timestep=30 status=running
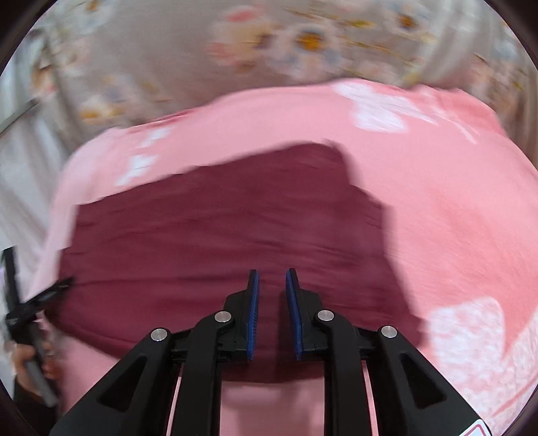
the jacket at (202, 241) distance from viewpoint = 18.5 centimetres
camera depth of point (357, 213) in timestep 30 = 20.0 centimetres
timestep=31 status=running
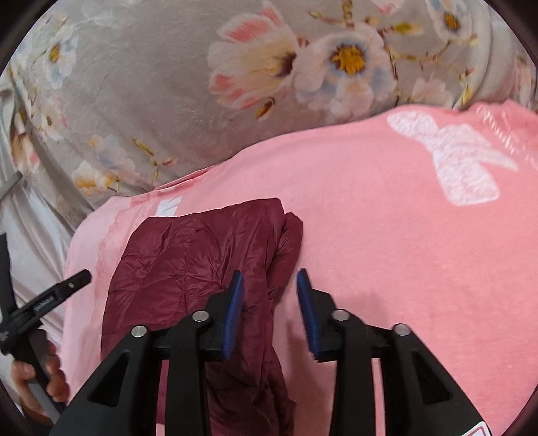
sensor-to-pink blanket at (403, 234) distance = 19.3 centimetres
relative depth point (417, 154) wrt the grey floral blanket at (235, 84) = -4.3 centimetres
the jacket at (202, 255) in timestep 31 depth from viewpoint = 18.9 centimetres
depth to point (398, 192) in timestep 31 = 22.8 centimetres
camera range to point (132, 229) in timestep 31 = 42.7 centimetres
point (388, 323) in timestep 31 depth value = 14.4 centimetres
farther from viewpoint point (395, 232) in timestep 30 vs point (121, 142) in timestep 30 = Point (121, 142) in timestep 30
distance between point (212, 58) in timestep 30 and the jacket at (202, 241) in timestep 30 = 50.2 centimetres
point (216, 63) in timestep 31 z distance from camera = 26.0 centimetres
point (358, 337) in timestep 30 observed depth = 6.9 centimetres
